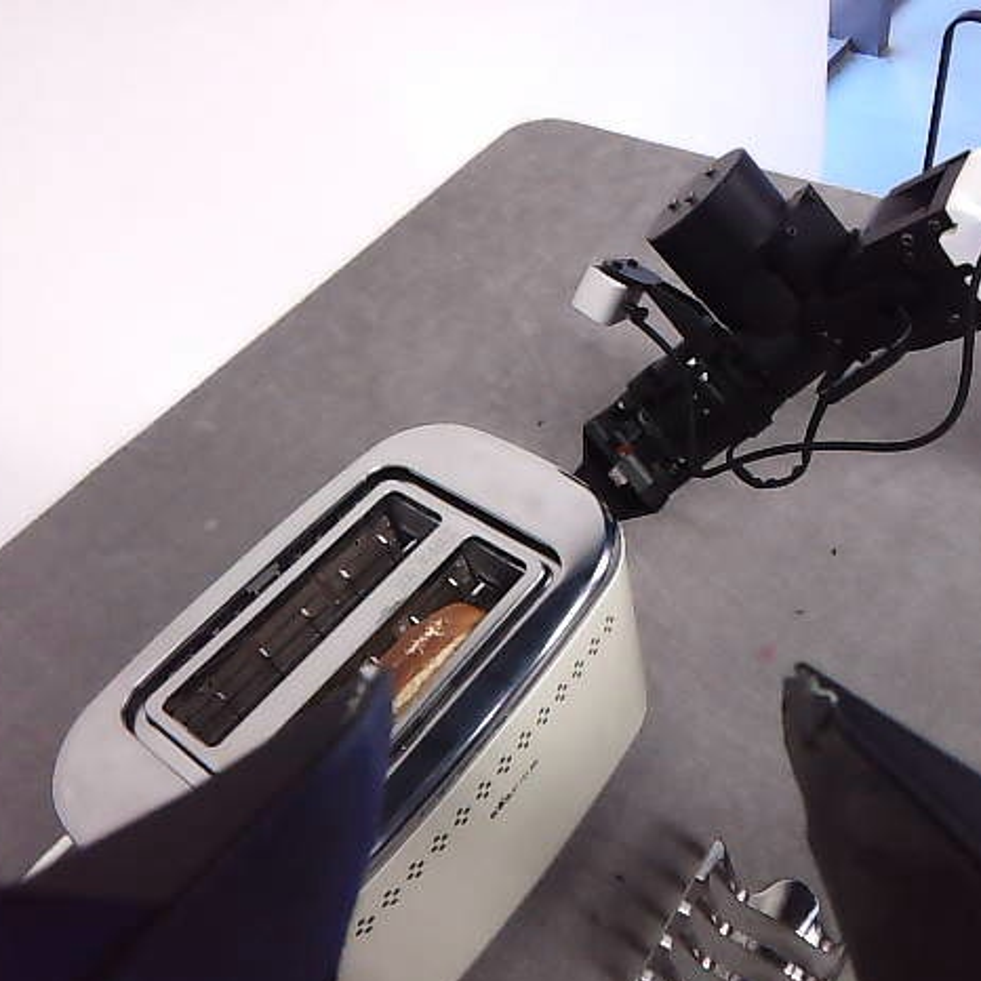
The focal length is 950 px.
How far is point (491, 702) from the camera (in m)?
0.387
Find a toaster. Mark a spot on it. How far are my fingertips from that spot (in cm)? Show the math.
Where the fingertips would meet: pixel (590, 699), depth ~ 13.3 cm
Toaster: pixel (445, 521), depth ~ 45.3 cm
Ahead = object depth - fingertip depth = 45.3 - 13.3 = 32.0 cm
Right of the fingertips ~ -6.9 cm
Down from the fingertips ~ -2.0 cm
Straight-line distance = sqrt(ahead**2 + right**2 + down**2) = sqrt(32.0**2 + (-6.9)**2 + (-2.0)**2) = 32.8 cm
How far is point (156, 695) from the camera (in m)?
0.408
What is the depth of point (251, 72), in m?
0.741
